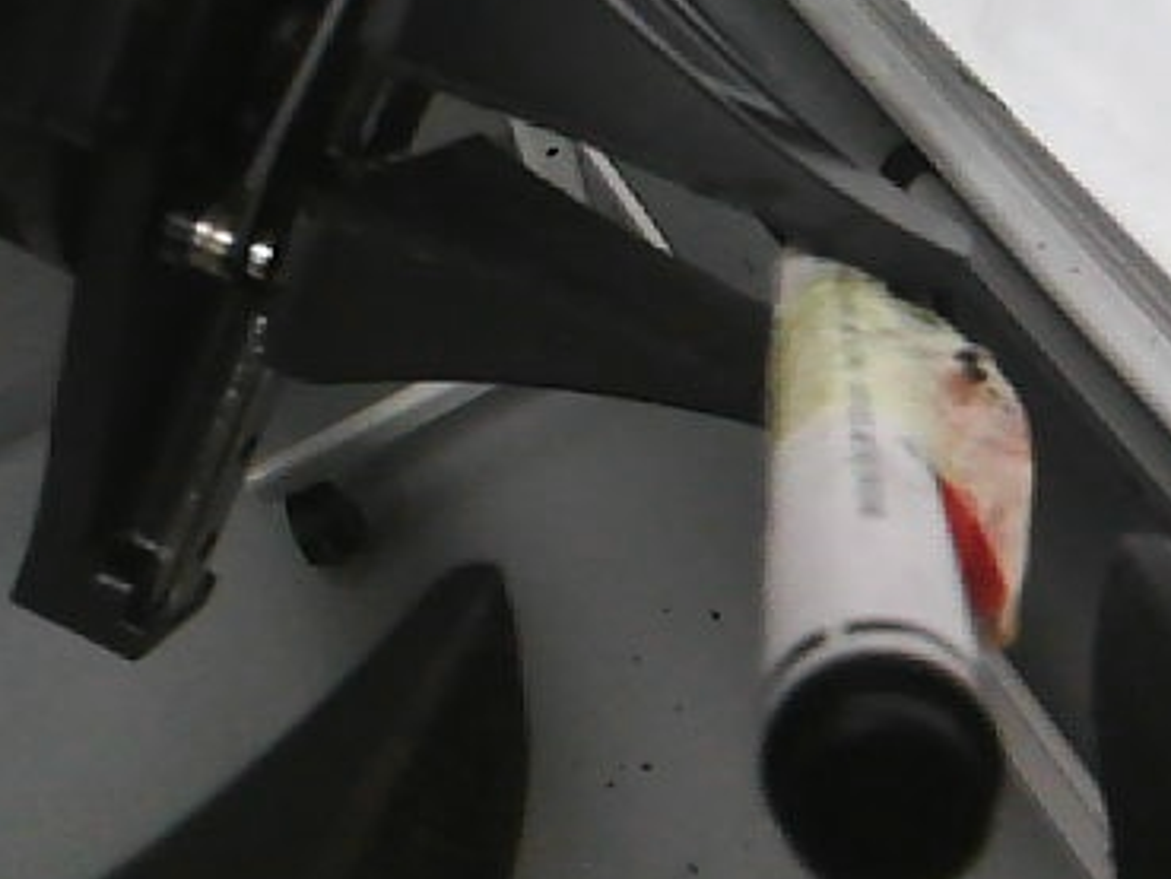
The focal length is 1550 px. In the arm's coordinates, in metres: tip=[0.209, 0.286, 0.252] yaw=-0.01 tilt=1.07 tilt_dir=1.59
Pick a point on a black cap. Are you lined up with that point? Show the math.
Black cap: pixel (877, 785)
Spot straight below the gripper: (821, 668)
Error right in the picture ≈ 0.004 m
Error up in the picture ≈ -0.016 m
Picture right, in the arm's axes = (cos(yaw), sin(yaw)) = (cos(-0.01), sin(-0.01)) = (1.000, -0.010)
Picture up, in the arm's axes = (-sin(yaw), cos(yaw)) = (0.010, 1.000)
Move = error right × picture right + error up × picture up = 0.004 × (1.000, -0.010) + (-0.016) × (0.010, 1.000) = (0.004, -0.016) m
Target = tip + move = (0.209, 0.286) + (0.004, -0.016) = (0.213, 0.270) m
Length of the move = √(0.004² + (-0.016)²) = 0.016 m
Lined up (within 0.02 m)? 0.016 < 0.02, so yes
